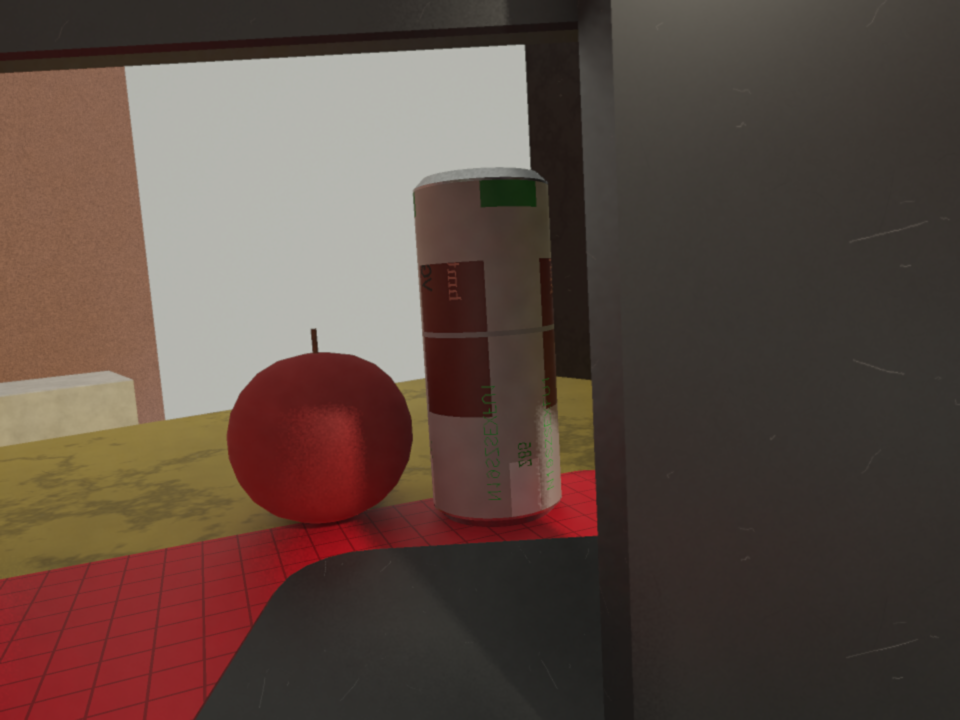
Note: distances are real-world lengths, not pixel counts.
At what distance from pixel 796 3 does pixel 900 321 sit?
0.148 feet

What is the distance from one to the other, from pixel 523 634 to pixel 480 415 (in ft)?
0.323

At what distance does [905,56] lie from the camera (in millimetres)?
88

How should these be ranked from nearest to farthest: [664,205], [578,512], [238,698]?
[664,205]
[238,698]
[578,512]

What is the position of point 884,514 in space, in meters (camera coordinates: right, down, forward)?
(0.058, 0.022, 0.095)

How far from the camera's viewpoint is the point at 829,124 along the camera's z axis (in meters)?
0.089

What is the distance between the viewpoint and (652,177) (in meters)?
0.089

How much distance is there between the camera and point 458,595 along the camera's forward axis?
178 mm

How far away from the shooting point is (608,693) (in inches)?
4.69

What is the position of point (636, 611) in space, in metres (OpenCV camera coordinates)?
(0.023, 0.037, 0.096)

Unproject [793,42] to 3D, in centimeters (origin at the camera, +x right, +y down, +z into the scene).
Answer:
(4.2, -4.2, 8.7)

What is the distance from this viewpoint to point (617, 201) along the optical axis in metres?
0.090

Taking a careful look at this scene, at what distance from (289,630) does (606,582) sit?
0.296 feet

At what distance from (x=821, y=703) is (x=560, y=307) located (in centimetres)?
66.1

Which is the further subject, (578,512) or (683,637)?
(578,512)

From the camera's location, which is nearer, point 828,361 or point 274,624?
point 828,361

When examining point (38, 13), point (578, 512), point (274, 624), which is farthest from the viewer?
point (578, 512)

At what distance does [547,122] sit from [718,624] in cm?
70.3

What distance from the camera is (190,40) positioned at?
0.111 metres

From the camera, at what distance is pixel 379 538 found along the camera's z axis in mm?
248

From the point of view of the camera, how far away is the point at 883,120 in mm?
89

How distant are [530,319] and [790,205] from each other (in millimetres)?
156

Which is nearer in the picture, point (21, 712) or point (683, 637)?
point (683, 637)
